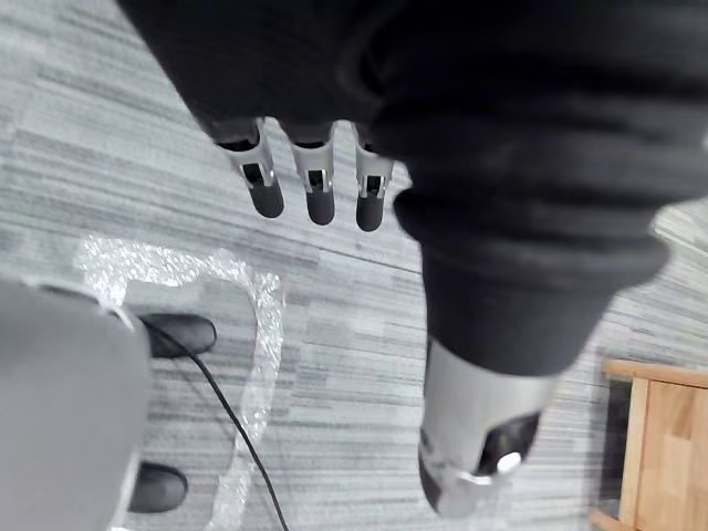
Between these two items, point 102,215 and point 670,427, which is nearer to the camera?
point 102,215

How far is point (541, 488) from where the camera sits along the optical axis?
801mm

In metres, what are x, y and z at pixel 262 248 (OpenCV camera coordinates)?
(-0.172, -0.051, 0.579)

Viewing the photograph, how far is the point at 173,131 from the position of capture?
53.5 cm

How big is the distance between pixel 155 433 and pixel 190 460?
0.07 meters

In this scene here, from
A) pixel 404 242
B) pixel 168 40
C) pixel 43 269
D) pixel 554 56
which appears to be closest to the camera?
pixel 554 56

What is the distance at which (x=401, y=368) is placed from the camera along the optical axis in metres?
0.67

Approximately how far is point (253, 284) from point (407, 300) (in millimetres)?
302

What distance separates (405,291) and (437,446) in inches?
24.33

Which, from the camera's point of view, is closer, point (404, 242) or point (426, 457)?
point (426, 457)

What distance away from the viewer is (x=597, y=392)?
2.904ft

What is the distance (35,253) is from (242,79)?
1.902ft

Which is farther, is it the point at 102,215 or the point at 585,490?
the point at 585,490

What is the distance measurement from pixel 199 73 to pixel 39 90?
2.089 feet

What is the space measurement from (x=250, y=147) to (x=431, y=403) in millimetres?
112

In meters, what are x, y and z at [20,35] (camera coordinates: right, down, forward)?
(-0.496, -0.352, 0.470)

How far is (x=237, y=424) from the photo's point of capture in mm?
558

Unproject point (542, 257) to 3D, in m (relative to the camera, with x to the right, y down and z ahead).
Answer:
(0.026, -0.003, 0.048)

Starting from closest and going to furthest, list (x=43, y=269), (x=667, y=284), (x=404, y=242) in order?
(x=43, y=269) < (x=404, y=242) < (x=667, y=284)

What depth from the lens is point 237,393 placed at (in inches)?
21.95

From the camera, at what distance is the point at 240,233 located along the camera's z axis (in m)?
0.56

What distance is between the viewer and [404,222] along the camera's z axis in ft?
0.21

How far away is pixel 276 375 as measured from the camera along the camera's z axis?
58.3cm
